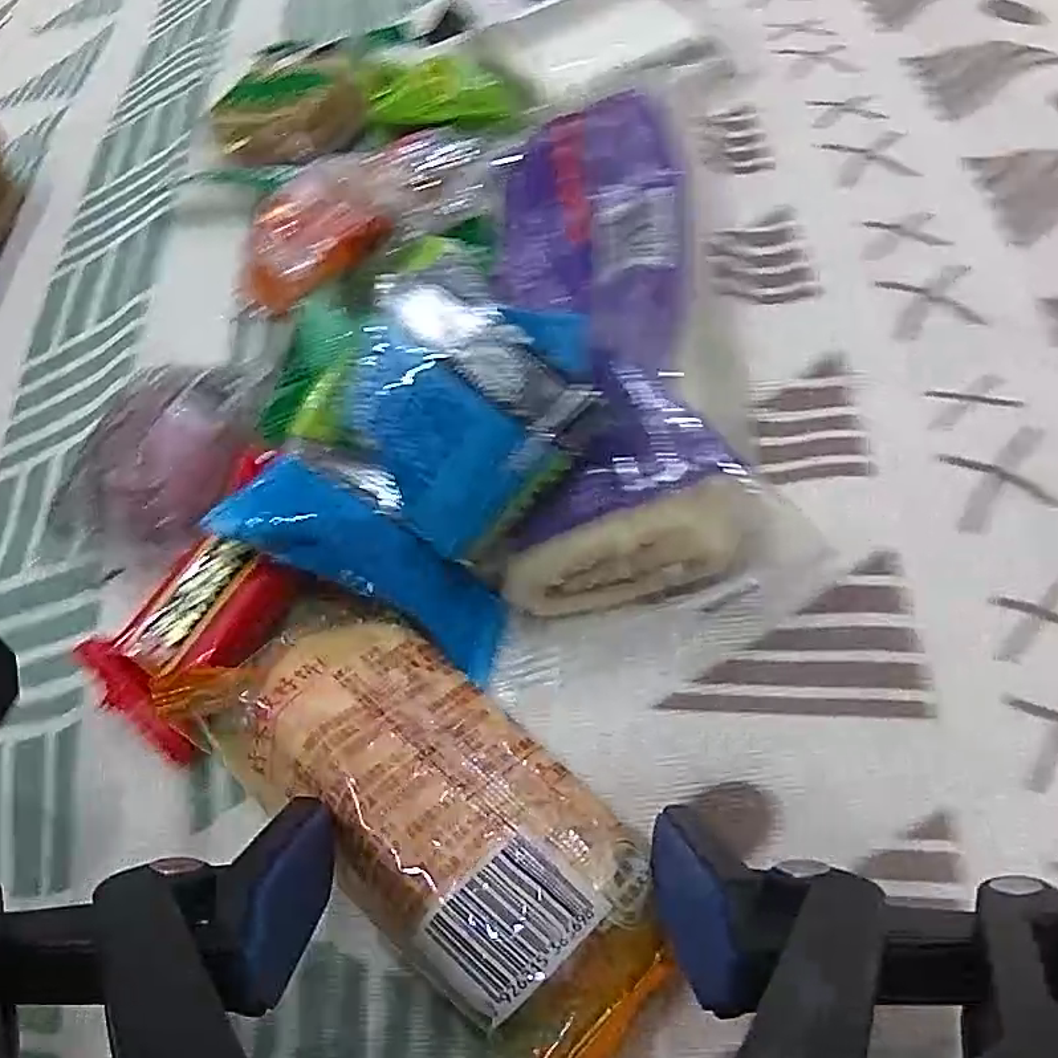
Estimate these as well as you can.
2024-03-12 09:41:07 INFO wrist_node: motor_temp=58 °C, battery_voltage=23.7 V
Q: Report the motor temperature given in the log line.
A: The motor temperature is 58 °C.
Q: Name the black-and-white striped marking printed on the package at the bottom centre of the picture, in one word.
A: Barcode
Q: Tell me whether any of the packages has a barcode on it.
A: Yes, one does.
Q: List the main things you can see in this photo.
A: Packaged snacks, patterned cloth, gripper jaws
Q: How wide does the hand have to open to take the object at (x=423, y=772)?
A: 36 mm
